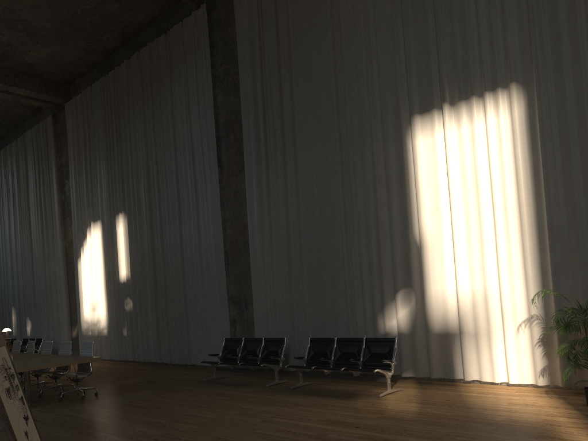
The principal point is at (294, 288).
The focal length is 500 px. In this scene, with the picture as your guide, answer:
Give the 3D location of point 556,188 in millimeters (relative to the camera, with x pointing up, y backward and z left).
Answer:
(1384, -6978, -3625)

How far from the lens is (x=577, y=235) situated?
6794 mm

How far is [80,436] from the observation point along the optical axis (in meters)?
6.38

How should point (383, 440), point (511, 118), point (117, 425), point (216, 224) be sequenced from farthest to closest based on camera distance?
point (216, 224)
point (511, 118)
point (117, 425)
point (383, 440)

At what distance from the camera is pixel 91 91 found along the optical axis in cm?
1586

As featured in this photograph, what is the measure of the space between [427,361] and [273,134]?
562cm

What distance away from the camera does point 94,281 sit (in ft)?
52.3

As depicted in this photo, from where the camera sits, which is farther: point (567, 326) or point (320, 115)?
point (320, 115)

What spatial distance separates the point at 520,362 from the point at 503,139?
329cm

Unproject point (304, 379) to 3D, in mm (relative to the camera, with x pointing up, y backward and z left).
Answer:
(-1734, -9664, -192)

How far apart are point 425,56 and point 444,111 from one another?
1.05 metres

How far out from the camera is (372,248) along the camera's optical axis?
9.00 meters

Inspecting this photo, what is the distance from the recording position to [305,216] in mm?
10076

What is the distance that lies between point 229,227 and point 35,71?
379 inches

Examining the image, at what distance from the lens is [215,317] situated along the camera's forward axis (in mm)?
12102

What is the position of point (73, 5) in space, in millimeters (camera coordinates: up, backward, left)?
(7175, -12781, 5592)

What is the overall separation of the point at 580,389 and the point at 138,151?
12168mm

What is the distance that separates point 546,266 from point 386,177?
3082 millimetres

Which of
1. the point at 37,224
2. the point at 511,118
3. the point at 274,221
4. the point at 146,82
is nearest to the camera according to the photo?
the point at 511,118

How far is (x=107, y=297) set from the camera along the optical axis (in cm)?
1556

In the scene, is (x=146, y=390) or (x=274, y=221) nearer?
(x=146, y=390)

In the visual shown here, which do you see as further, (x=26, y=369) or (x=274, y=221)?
(x=274, y=221)

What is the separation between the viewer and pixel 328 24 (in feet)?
31.0
